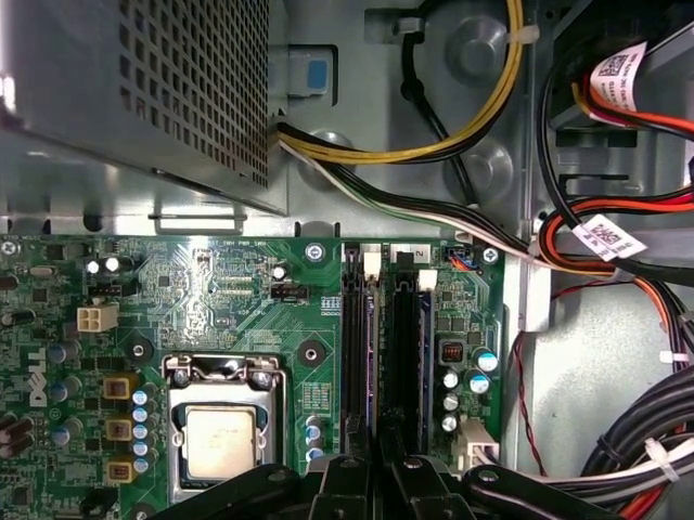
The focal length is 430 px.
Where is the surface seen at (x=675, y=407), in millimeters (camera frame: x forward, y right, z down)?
(128, 99, 43)

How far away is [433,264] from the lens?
17.9cm

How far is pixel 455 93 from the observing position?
7.27 inches

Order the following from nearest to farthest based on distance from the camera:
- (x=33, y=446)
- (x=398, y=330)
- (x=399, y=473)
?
(x=399, y=473), (x=398, y=330), (x=33, y=446)

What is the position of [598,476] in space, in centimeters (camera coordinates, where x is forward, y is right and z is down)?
(13.2, 7.8, 6.5)

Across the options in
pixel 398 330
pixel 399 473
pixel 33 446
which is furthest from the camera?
pixel 33 446

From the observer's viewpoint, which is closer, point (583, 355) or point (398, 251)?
point (398, 251)

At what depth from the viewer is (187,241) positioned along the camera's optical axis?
0.18 metres

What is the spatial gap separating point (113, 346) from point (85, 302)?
0.073 ft

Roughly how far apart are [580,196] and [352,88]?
4.25 inches

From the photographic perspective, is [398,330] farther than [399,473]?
Yes

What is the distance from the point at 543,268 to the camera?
0.596 ft

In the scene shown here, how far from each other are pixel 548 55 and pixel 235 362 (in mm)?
184

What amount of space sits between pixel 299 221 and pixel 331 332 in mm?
50

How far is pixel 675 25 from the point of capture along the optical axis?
0.11 meters

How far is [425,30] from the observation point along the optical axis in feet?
0.60

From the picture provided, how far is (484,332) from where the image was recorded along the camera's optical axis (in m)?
0.18

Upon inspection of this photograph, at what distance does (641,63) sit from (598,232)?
4.9 cm

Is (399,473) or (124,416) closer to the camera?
(399,473)

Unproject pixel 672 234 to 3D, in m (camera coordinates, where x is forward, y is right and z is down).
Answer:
(0.098, 0.075, -0.007)

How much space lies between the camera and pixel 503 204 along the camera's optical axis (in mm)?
186

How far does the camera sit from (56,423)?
18.9cm

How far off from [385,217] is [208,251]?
77 millimetres
